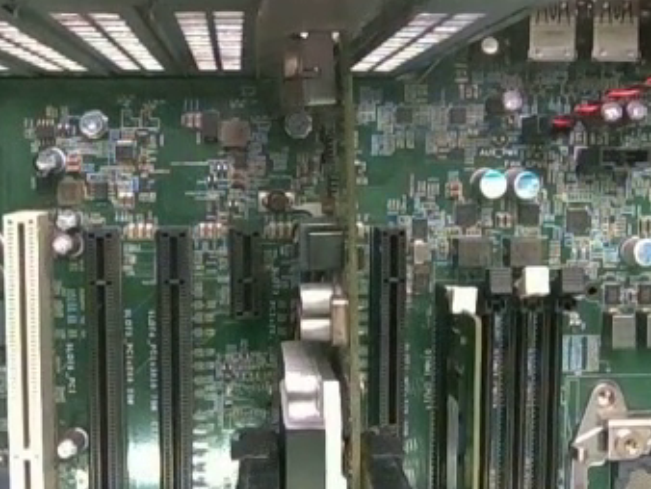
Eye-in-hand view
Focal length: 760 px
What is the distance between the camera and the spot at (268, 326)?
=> Around 8.8 in
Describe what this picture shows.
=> It is a view down into an open computer, showing a green motherboard with a card standing upright in it and slotted vents along the case's edge.
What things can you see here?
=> A green circuit board with expansion slots, memory slots, round capacitors, an upright card, a red wire and a metal case with vents.
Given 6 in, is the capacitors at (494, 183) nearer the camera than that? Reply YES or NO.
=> NO
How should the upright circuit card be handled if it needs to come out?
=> With the power off, release any catch, hold the card by its edges and pull it straight out of its slot without bending it.
